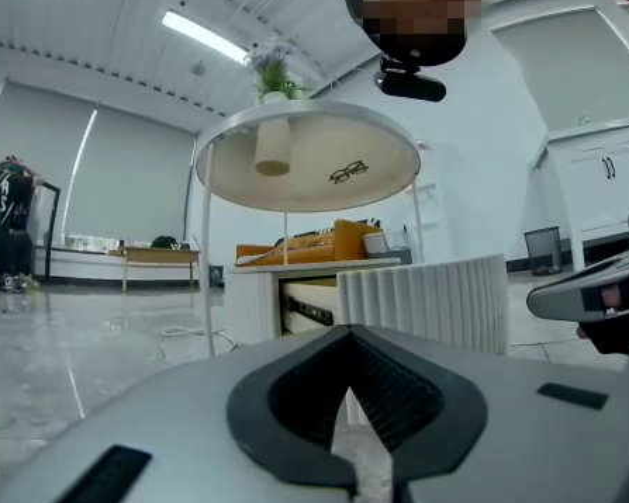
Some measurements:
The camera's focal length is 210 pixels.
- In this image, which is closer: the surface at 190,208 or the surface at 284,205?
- The nearer one is the surface at 284,205.
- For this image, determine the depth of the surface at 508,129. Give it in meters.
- I'd say 1.15 m.
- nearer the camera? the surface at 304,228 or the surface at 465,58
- The surface at 465,58 is in front.
